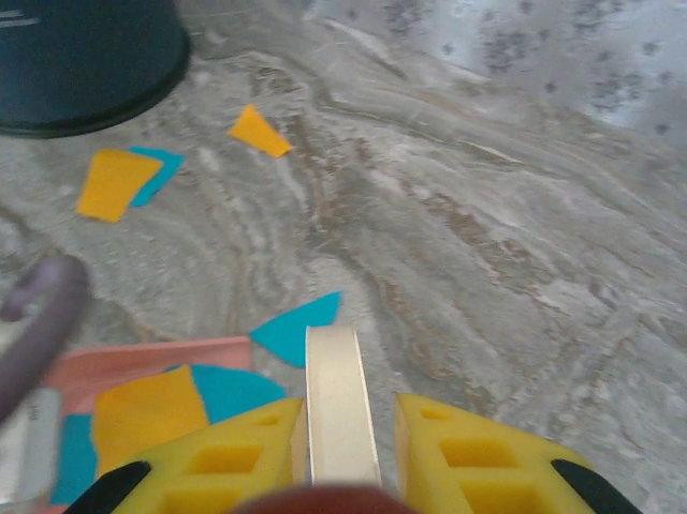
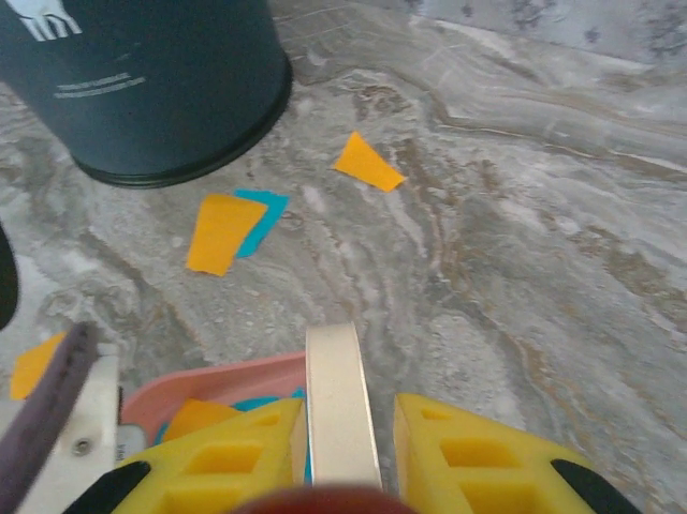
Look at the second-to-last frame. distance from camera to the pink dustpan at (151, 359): 26.7 centimetres
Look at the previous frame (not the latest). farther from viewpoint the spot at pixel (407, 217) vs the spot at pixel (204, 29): The spot at pixel (204, 29)
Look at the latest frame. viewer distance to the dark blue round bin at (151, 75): 28.6 centimetres
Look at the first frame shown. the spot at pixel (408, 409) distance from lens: 8.2 centimetres
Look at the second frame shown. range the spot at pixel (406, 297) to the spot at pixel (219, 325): 13.0 centimetres
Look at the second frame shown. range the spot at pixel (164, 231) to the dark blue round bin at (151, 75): 11.8 centimetres
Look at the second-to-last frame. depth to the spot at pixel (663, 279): 34.2 centimetres
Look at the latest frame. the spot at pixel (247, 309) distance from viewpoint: 29.5 centimetres
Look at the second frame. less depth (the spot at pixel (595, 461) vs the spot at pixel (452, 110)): The spot at pixel (595, 461)
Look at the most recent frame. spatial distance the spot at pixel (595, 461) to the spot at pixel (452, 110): 28.0 centimetres
